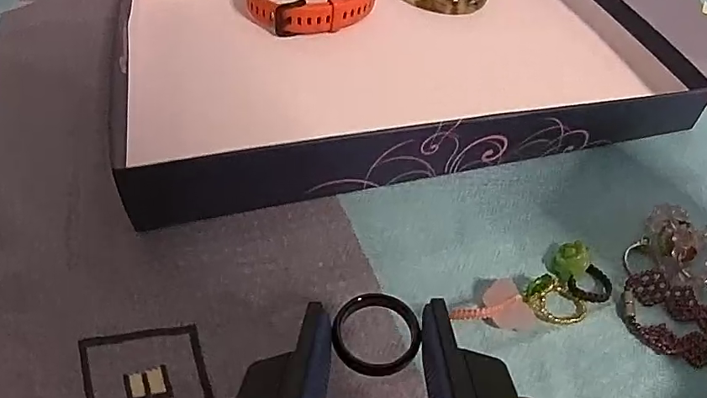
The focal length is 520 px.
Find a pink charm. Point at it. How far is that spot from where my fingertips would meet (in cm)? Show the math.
Where the fingertips would meet: pixel (371, 320), depth ≈ 13.1 cm
Pink charm: pixel (512, 311), depth ≈ 16.3 cm
Forward = object depth − fingertip depth = 16.3 − 13.1 = 3.2 cm
Right of the fingertips ≈ 4.6 cm
Down from the fingertips ≈ 0.7 cm
Distance = √(forward² + right² + down²) = √(3.2² + 4.6² + 0.7²) = 5.6 cm
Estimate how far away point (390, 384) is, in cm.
14.9
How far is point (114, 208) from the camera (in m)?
0.179
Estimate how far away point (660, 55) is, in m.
0.275
